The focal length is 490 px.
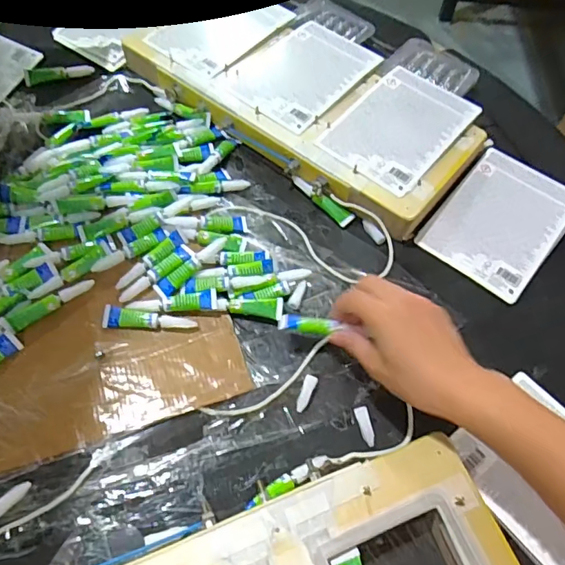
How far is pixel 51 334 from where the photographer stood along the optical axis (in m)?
0.440

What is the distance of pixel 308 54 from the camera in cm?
60.1

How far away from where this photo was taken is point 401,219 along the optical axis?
1.615 feet

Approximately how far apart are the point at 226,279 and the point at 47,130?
299 millimetres

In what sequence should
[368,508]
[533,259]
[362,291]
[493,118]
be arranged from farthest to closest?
[493,118], [533,259], [362,291], [368,508]

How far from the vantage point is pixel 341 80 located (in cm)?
57.0

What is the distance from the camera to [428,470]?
37.0 centimetres

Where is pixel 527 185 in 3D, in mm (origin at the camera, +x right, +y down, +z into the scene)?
(270, -107, 545)

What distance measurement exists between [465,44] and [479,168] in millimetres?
1839

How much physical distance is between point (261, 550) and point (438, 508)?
13.0 cm

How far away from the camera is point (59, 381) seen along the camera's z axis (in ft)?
1.378

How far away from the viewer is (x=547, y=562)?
1.198 ft

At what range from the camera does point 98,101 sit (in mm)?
604

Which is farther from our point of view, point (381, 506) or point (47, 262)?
point (47, 262)

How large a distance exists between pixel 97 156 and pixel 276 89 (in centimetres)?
21.4

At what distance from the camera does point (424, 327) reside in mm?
370

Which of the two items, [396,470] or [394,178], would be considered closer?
[396,470]

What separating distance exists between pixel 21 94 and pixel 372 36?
0.463m

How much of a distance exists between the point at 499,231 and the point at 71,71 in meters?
0.547

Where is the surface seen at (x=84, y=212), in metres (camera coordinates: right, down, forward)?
(-0.198, -0.070, 0.494)

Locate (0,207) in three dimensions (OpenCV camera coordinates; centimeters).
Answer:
(-28.3, -7.5, 49.6)

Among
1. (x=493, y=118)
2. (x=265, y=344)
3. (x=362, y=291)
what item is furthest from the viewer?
(x=493, y=118)

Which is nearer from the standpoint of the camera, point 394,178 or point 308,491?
point 308,491
